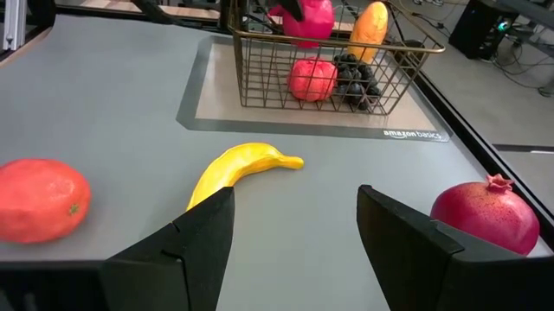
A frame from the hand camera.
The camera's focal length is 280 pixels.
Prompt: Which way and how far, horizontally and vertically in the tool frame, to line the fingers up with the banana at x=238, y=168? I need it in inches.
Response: Left: 2.0 inches and down: 2.5 inches.

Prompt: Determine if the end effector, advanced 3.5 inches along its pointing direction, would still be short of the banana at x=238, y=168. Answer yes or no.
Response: Yes.

